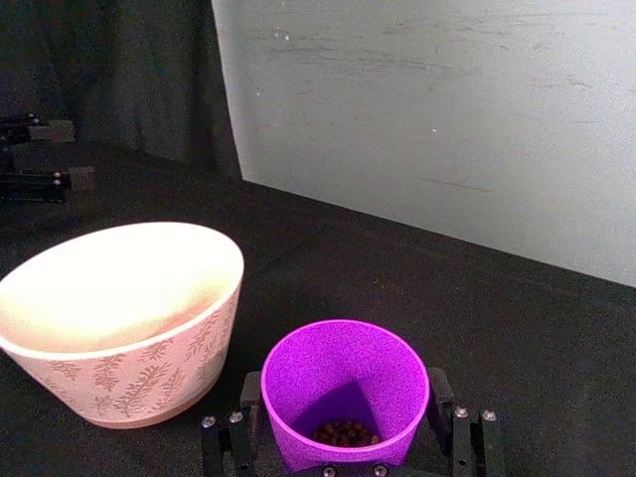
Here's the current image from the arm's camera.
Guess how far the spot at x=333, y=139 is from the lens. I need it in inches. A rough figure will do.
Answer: 32
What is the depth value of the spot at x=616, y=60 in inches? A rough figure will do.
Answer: 20
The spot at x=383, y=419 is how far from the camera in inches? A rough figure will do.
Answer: 6
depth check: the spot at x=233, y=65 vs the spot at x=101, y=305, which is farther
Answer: spot at x=233, y=65
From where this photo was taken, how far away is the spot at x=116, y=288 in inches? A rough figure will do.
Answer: 11
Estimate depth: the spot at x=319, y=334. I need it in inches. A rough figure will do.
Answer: 6
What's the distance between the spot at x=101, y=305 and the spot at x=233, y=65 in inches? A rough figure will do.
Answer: 30
